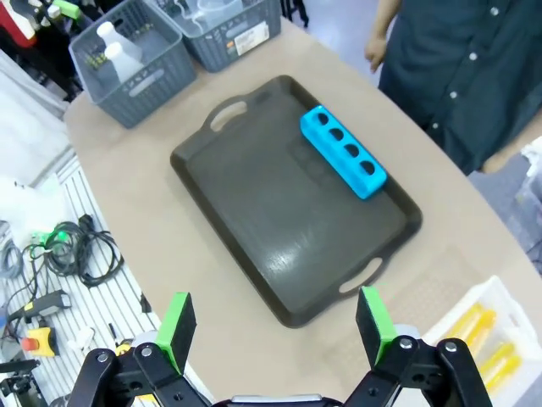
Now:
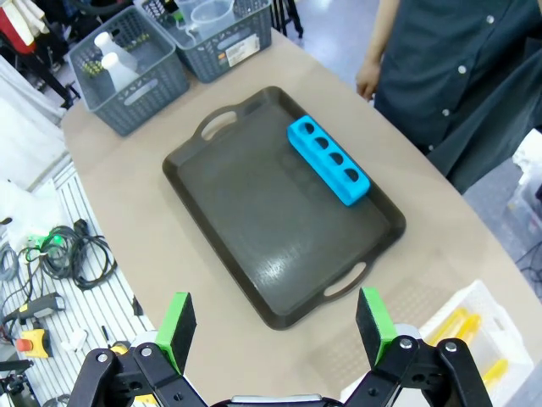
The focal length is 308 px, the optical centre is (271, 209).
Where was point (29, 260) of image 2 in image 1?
[33, 258]
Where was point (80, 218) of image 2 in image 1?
[85, 213]
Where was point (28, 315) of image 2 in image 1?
[33, 313]
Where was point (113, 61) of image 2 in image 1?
[116, 51]
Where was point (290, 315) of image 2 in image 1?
[304, 313]
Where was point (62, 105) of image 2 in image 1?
[64, 98]
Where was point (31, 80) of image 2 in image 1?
[33, 74]
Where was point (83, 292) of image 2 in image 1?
[89, 289]
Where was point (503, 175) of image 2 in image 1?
[511, 168]
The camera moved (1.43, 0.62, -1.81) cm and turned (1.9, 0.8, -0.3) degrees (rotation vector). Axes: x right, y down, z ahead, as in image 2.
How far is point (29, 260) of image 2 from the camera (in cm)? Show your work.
Same point in image 1: (33, 258)
Lens distortion: too large to triangulate
Estimated depth ≈ 67.5 cm
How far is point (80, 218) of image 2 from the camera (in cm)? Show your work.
Same point in image 1: (85, 213)
Lens distortion: too large to triangulate
Estimated depth ≈ 72.1 cm
